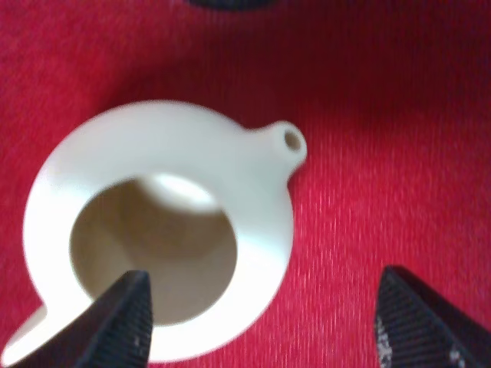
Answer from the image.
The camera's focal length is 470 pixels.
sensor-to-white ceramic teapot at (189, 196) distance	7.5 inches
